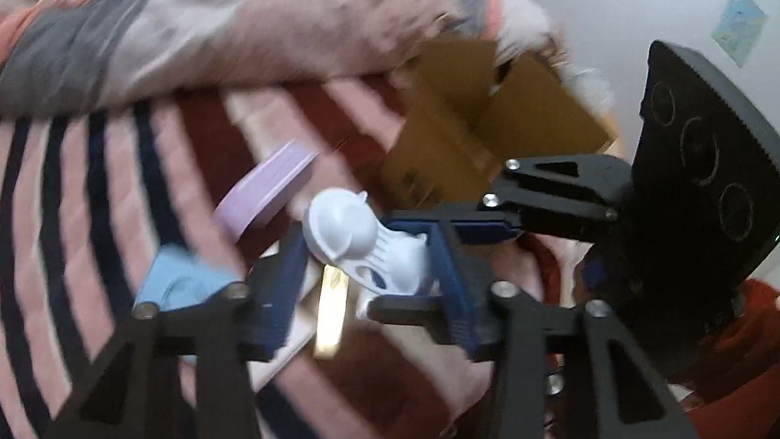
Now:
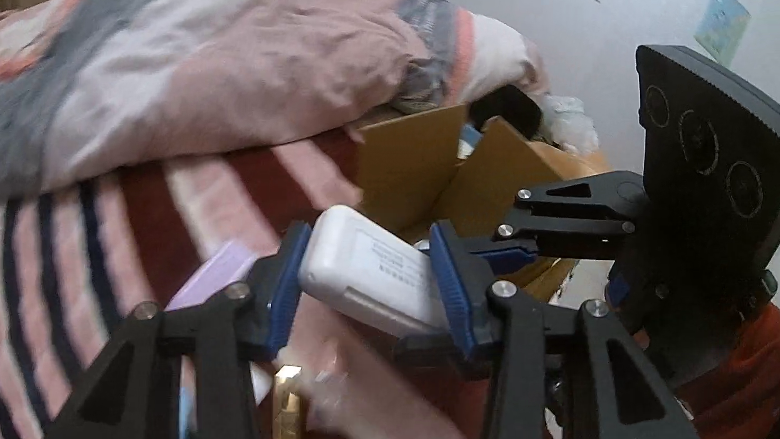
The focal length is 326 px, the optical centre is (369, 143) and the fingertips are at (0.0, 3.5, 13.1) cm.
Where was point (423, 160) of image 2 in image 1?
[462, 86]
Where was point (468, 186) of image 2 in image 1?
[501, 113]
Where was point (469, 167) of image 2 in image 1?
[502, 97]
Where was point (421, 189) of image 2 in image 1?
[462, 110]
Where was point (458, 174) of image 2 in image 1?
[493, 102]
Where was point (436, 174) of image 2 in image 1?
[474, 100]
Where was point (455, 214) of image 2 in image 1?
[491, 139]
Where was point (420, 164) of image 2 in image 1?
[460, 89]
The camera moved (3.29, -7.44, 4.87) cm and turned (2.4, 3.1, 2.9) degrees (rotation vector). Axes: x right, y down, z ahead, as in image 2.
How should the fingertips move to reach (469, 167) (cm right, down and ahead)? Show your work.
In image 1: (502, 97)
Lens distortion: too large to triangulate
Estimated depth ≈ 33.7 cm
Right of the camera ≈ 10.7 cm
Down from the camera ≈ 2.6 cm
Offset = (right, down, depth) − fingertips = (10.7, 2.6, 33.7) − (0.0, 3.5, 13.1) = (10.7, -0.9, 20.6) cm
Between the fingers? no
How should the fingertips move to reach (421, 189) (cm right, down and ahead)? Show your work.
In image 1: (462, 110)
Lens distortion: small
Without the rotation = (462, 110) rotated by (-2.4, -3.1, -2.9) degrees = (442, 120)
Disparity in y = 120 − 189 = -69 px
Pixels from centre = 120 − 143 = -23 px
Depth = (focal length × move down − pixels from centre × move ahead) / disparity = (326 × (-7.44) − (-23) × 4.87) / (-69) = (-2425.44 − (-112.01)) / (-69) = -2313.43 / (-69) = 33.5 cm
Right of the camera = (x − centre x) × depth / focal length = (421 − 369) × 33.5 / 326 = 5.3 cm
Down from the camera = (y − centre y) × depth / focal length = (189 − 143) × 33.5 / 326 = 4.7 cm
Offset = (right, down, depth) − fingertips = (5.3, 4.7, 33.5) − (0.0, 3.5, 13.1) = (5.3, 1.2, 20.4) cm
Between the fingers? no
